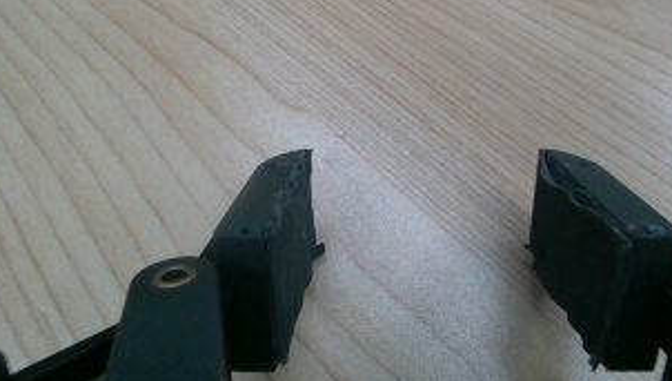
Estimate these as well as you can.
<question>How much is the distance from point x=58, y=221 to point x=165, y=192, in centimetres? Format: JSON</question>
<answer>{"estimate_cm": 2.5}</answer>
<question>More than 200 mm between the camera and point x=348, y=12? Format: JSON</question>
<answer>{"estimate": false}</answer>
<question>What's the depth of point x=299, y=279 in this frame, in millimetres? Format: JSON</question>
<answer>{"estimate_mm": 81}</answer>
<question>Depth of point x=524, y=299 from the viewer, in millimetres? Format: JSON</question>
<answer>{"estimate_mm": 101}</answer>
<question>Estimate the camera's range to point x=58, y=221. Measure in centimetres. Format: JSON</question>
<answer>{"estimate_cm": 12.1}</answer>
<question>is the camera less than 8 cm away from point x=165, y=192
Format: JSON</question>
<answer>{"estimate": false}</answer>
